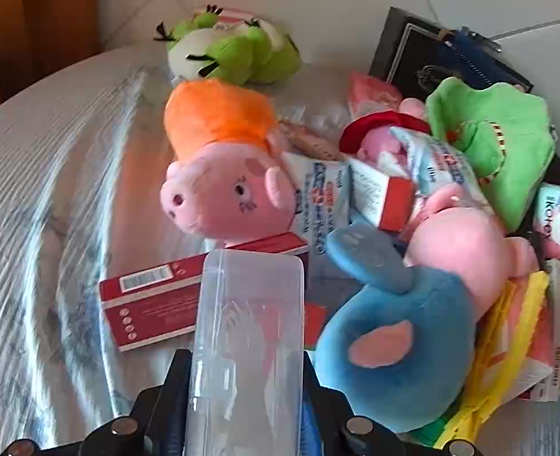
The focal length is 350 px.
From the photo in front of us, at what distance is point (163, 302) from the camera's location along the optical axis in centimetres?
20.0

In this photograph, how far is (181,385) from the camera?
8.7cm

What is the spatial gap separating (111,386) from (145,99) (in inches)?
14.64

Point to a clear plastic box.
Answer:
(245, 382)

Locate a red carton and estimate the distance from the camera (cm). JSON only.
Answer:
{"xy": [149, 308], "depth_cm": 19.7}

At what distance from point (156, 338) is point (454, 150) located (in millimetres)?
296

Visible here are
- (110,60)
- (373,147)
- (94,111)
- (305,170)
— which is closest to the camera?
(305,170)

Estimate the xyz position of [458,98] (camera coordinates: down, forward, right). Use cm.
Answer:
(-16.2, 36.6, 22.0)

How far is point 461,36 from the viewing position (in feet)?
1.37

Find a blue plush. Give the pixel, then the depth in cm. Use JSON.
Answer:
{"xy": [403, 342], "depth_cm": 14.4}

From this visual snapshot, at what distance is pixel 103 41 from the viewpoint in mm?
620

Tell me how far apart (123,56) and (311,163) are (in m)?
0.47

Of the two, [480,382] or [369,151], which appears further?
[369,151]

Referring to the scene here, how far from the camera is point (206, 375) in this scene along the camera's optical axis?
0.299 feet

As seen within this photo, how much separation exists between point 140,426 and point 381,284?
5.16 inches

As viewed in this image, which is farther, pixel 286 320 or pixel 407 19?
pixel 407 19

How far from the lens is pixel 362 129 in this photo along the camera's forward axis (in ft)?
1.17

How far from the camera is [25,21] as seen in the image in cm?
45.0

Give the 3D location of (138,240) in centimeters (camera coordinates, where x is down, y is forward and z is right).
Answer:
(0.9, 26.3, -11.3)

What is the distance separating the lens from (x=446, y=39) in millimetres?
440
